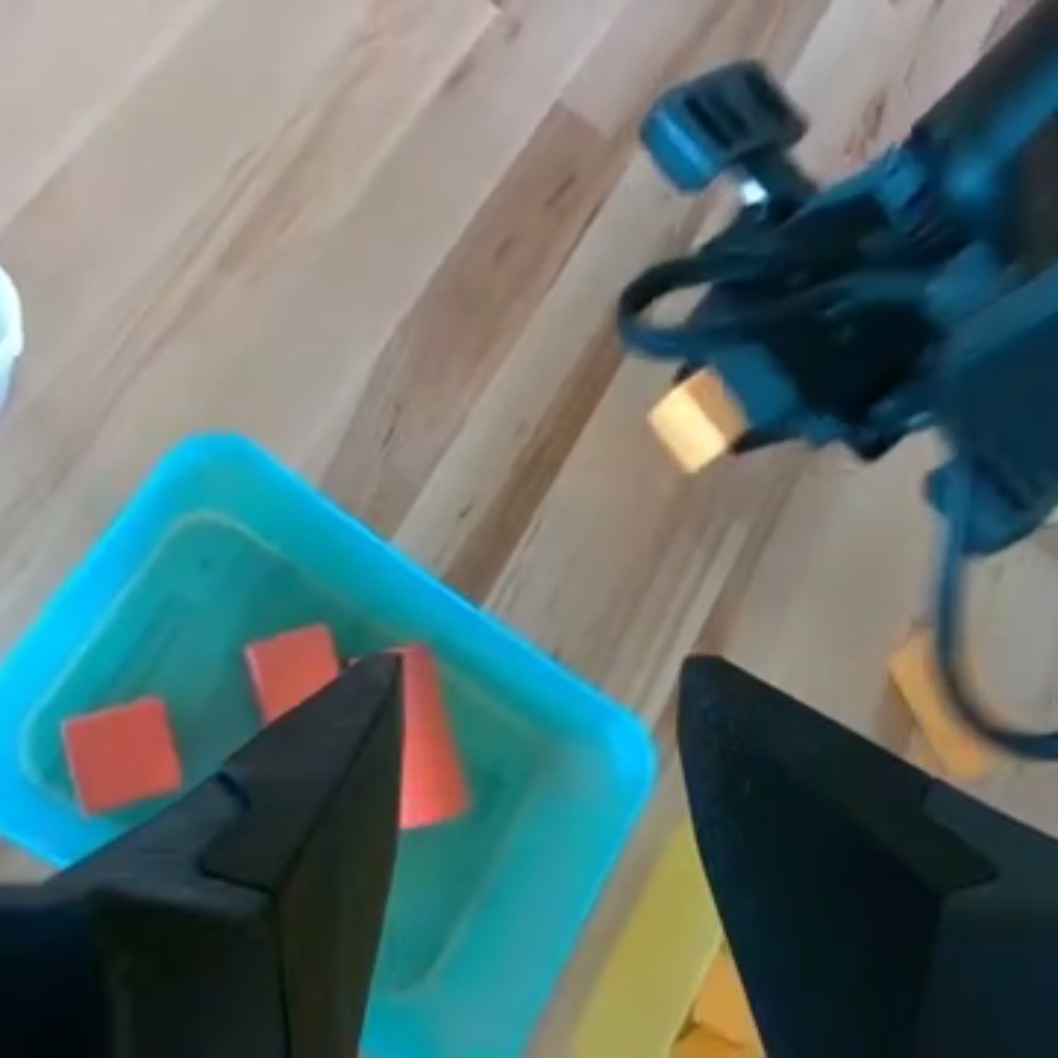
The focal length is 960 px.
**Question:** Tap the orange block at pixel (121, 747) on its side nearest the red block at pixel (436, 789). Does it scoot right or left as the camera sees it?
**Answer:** left

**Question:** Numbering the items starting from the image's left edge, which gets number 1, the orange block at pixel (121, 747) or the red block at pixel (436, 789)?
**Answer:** the orange block

